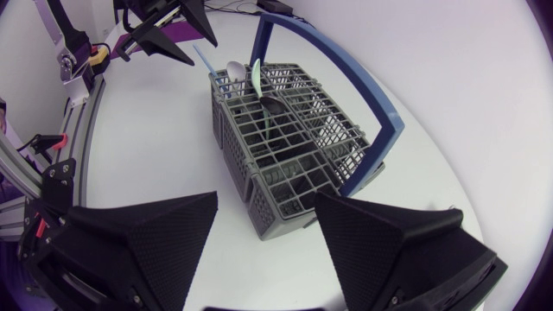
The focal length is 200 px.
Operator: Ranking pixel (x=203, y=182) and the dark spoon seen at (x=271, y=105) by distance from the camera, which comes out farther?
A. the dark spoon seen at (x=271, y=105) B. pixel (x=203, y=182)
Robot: B
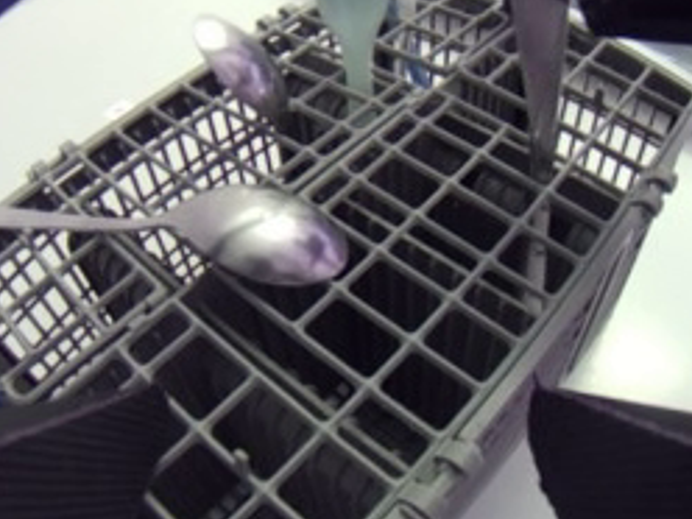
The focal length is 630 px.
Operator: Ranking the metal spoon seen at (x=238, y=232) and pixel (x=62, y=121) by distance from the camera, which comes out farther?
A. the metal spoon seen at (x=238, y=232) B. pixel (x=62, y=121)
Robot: B
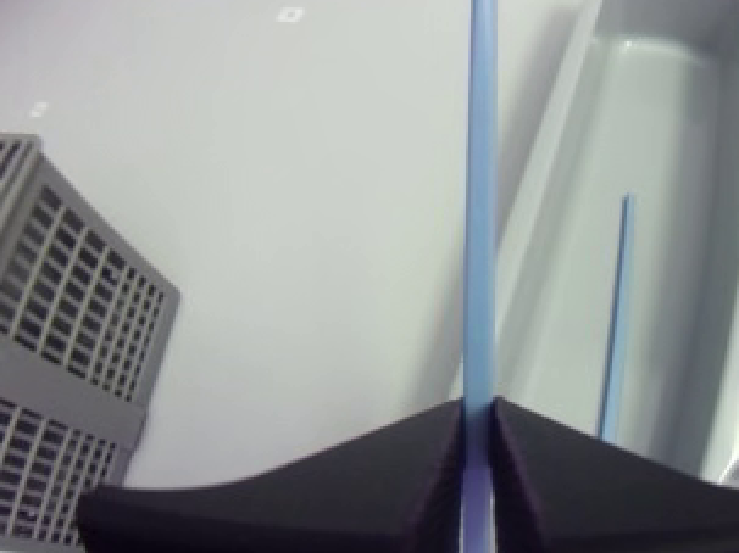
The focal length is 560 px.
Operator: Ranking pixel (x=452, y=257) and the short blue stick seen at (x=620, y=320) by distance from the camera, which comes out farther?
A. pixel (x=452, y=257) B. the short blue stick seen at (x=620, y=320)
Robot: A
